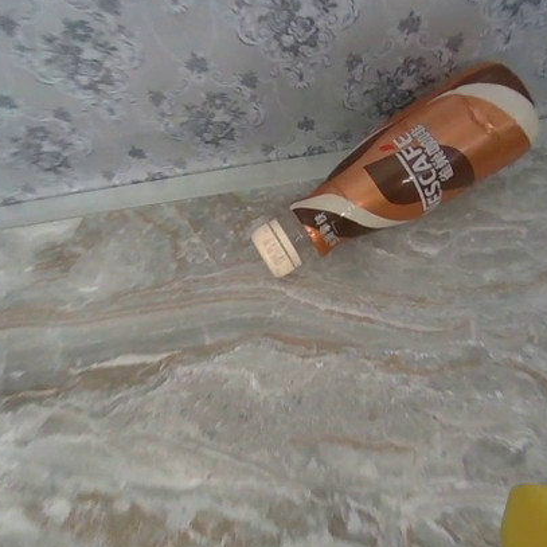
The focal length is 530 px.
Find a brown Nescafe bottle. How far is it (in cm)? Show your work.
Position in the image: (419, 153)
Edge pixels: (260, 253), (527, 93)
Size in the image = √((527 - 260)² + (253 - 93)²) = 311 px
Physical size ≈ 16.3 cm
Distance from the camera = focal length × physical size / size in the image = 530 × 16.3 / 311 = 27.8 cm
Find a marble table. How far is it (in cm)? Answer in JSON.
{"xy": [213, 398], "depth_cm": 30.9}
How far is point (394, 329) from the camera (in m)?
0.30
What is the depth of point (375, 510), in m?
0.28
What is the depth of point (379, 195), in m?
0.28
